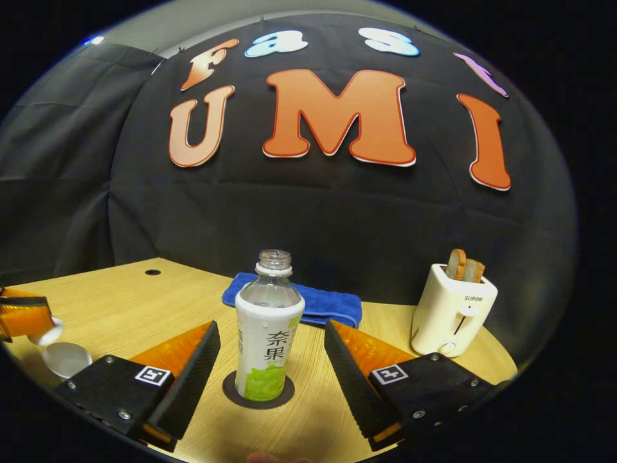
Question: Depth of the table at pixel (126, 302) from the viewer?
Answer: I'd estimate 28.6cm.

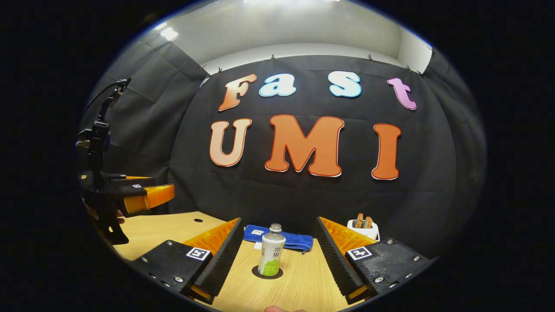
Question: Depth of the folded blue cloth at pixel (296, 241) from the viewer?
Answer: I'd estimate 49.0cm.

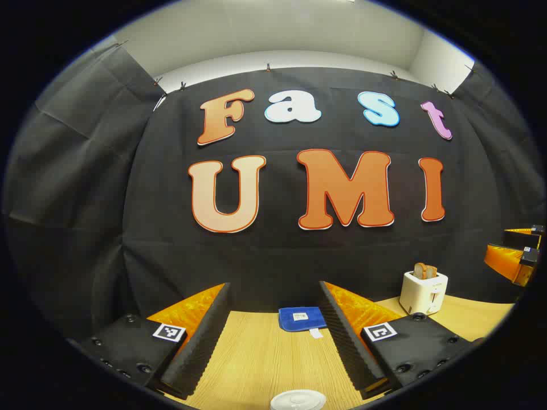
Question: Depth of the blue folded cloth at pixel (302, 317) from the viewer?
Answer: I'd estimate 52.1cm.

